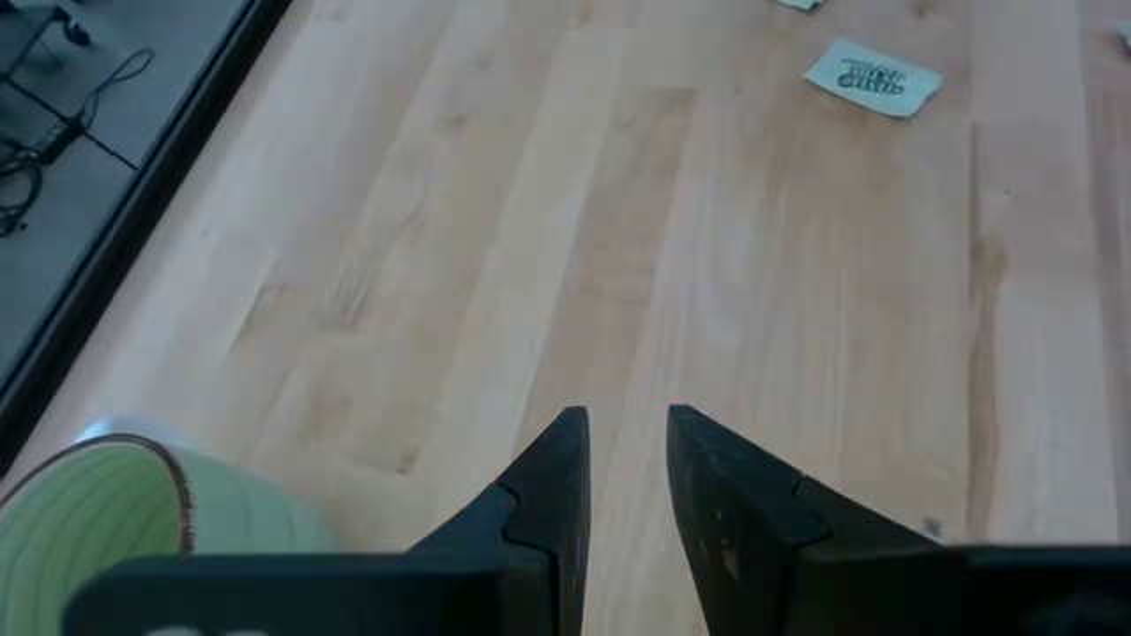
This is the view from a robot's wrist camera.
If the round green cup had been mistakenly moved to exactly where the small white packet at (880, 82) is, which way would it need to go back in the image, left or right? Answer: left
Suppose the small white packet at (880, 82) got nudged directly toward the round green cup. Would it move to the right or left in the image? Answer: left
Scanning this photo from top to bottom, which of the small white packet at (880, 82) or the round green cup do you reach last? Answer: the round green cup
